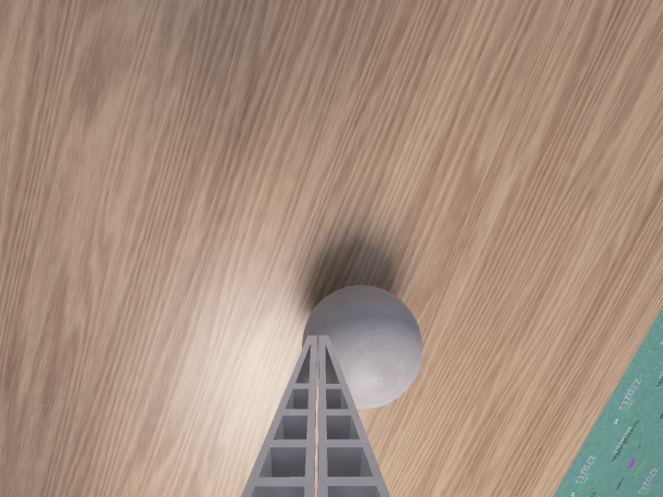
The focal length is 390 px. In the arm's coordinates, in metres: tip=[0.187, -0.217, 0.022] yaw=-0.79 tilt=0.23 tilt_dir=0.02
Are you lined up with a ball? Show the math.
Ball: at (369, 341)
Going straight down, the gripper lands at: (290, 258)
Error right in the picture ~ 0.033 m
Error up in the picture ~ -0.024 m
Picture right, in the arm's axes = (cos(yaw), sin(yaw)) = (cos(-0.79), sin(-0.79)) = (0.704, -0.710)
Picture up, in the arm's axes = (-sin(yaw), cos(yaw)) = (0.710, 0.704)
Move = error right * picture right + error up * picture up = 0.033 * (0.704, -0.710) + (-0.024) * (0.710, 0.704) = (0.006, -0.040) m
Target = tip + move = (0.187, -0.217) + (0.006, -0.040) = (0.193, -0.257) m
Distance to move = sqrt(0.006**2 + (-0.040)**2) = 0.040 m
Lined up (within 0.02 m)? 0.040 >= 0.02, so no
